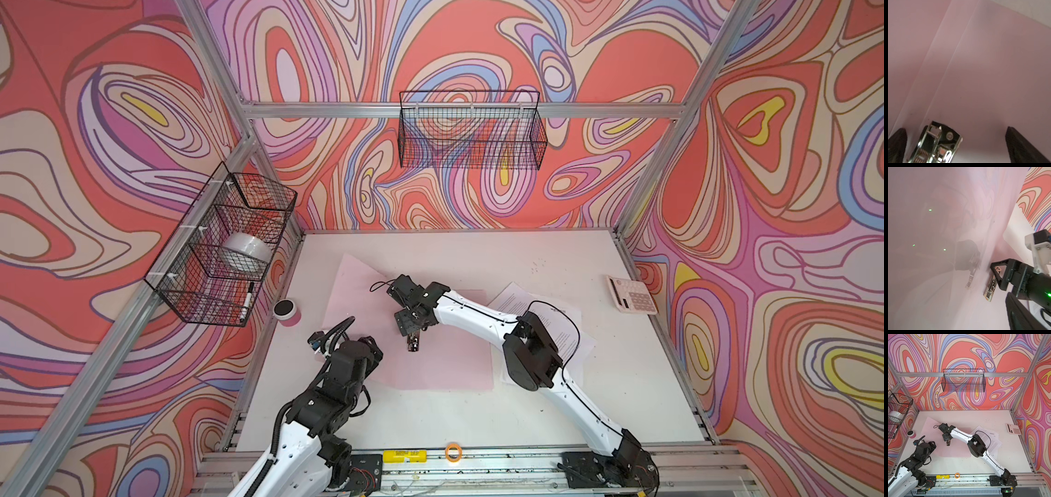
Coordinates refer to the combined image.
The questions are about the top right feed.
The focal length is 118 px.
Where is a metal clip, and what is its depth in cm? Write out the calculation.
Position in the image: (936, 150)
Endpoints: (916, 144), (950, 161)
Apparent span = sqrt((950 - 916)^2 + (161 - 144)^2) = 38 px
Actual span: about 3.0 cm
Distance from the camera = focal length * actual span / apparent span = 118 * 3.0 / 38 = 9.3 cm
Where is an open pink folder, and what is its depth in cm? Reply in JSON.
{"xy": [1020, 71], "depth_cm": 9.7}
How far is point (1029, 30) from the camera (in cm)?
9.6
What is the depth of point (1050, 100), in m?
0.10
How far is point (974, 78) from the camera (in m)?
0.10
